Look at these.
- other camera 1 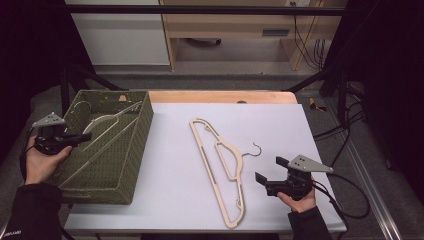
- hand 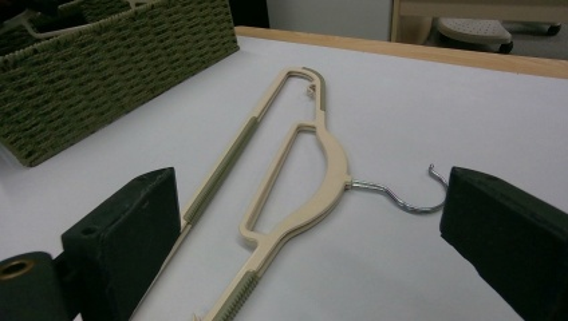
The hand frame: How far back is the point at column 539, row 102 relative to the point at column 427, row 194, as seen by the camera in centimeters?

6.2

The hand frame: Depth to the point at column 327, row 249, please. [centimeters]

21.4

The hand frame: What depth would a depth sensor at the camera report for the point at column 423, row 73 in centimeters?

37.7

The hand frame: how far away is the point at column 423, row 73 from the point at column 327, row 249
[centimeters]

28.6

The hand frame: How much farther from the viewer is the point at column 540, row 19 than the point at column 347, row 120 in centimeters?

75.3

